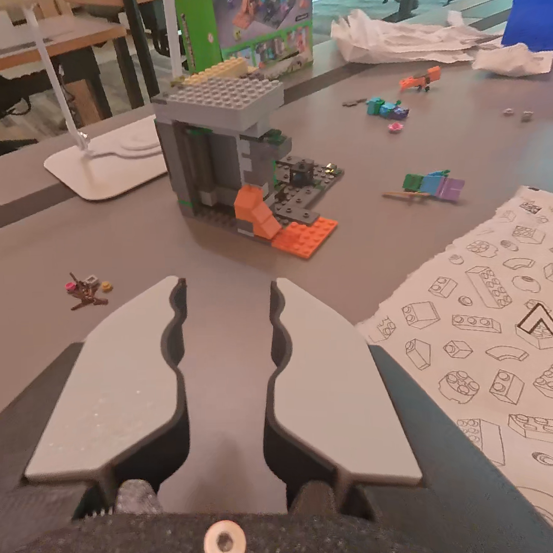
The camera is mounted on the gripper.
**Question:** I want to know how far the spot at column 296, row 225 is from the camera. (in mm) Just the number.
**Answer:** 285

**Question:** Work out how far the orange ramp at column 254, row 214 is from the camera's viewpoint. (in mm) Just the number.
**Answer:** 263

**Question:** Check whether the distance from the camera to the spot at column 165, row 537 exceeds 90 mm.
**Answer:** No.

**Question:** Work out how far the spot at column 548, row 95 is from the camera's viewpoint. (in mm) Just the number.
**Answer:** 458

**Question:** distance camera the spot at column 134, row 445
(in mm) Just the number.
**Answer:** 60

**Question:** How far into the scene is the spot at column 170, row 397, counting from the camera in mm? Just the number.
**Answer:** 71

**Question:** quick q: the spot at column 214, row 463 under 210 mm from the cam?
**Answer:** Yes.

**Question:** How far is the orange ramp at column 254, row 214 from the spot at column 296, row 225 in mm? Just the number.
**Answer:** 39

